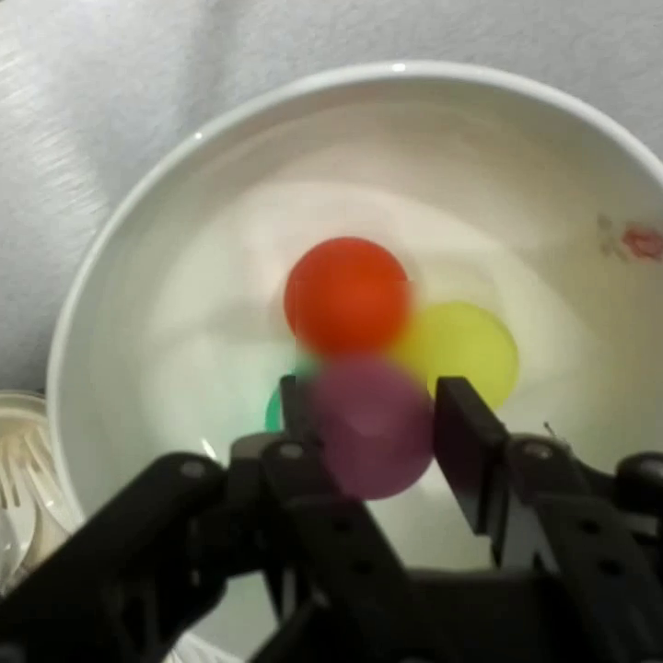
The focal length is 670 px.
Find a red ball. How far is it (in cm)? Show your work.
Location: (347, 290)
Edge pixels: (284, 297), (412, 297)
Size in the image = 412 − 284 = 128 px
Actual size ≈ 4.2 cm
Depth = focal length × actual size / size in the image = 670 × 4.2 / 128 = 22.0 cm
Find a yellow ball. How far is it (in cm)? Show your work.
Location: (478, 354)
Edge pixels: (401, 340), (518, 362)
Size in the image = √((518 − 401)² + (362 − 340)²) = 119 px
Actual size ≈ 3.9 cm
Depth = focal length × actual size / size in the image = 670 × 3.9 / 119 = 22.0 cm
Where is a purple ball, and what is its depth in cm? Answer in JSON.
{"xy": [377, 441], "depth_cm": 17.3}
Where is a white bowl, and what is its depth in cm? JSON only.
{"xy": [629, 349], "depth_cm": 19.8}
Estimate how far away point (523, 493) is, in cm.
11.0
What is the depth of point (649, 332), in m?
0.189
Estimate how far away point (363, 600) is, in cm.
8.1
